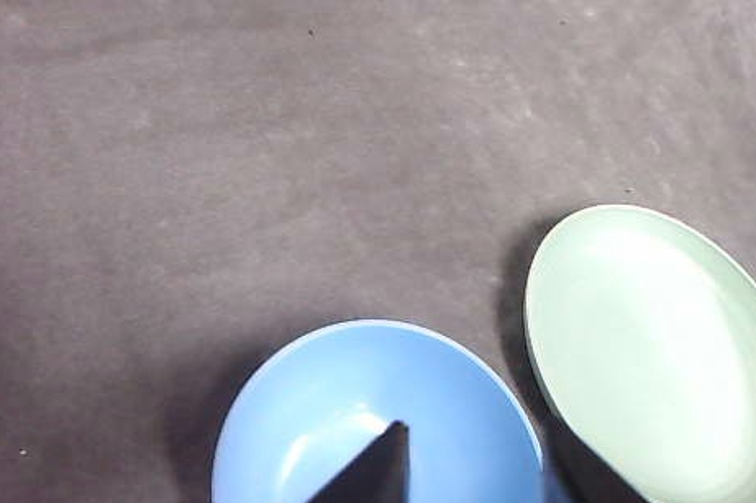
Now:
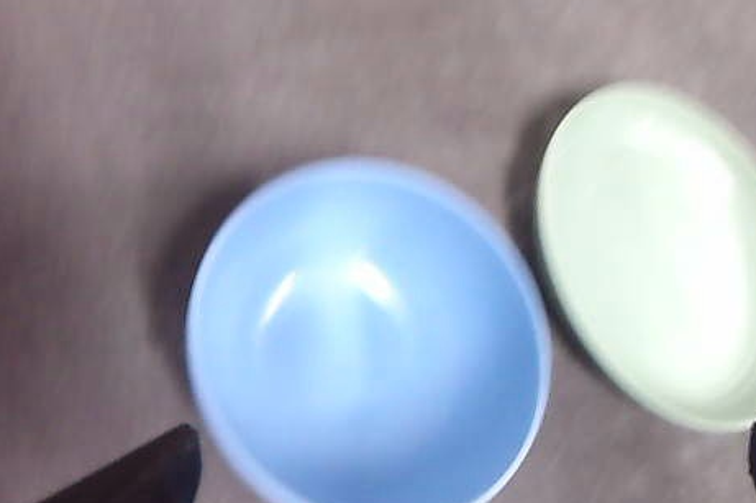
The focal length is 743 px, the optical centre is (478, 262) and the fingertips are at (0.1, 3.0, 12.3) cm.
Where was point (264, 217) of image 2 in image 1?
[274, 383]
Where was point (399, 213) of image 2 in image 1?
[399, 358]
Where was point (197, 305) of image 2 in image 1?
[220, 477]
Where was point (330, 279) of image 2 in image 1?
[338, 432]
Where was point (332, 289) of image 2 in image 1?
[341, 442]
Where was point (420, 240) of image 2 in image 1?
[419, 380]
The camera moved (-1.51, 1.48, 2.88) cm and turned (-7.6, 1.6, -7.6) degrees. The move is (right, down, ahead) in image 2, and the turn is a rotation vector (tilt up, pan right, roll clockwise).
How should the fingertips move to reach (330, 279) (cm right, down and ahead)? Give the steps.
Same point in image 1: (338, 432)
Lens distortion: small
With the camera's turn undone = (338, 432) rotated by (7.6, -1.6, 7.6) degrees = (305, 311)
Parallax in y = 311 - 279 = 32 px
Pixels from centre = 311 - 262 = 49 px
Depth = (focal length * move down - pixels from centre * move ahead) / parallax = (743 * 1.48 - 49 * 2.88) / 32 = (1099.64 - 141.12) / 32 = 958.52 / 32 = 30.0 cm
Right of the camera = (x - centre x) * depth / focal length = (330 - 478) * 30.0 / 743 = -6.0 cm
Down from the camera = (y - centre y) * depth / focal length = (279 - 262) * 30.0 / 743 = 0.7 cm
From the fingertips = (right, down, depth) - fingertips = (-6.0, 0.7, 30.0) - (0.1, 3.0, 12.3) = (-6.1, -2.3, 17.7) cm
If I closed now, would that point be between the fingertips? no
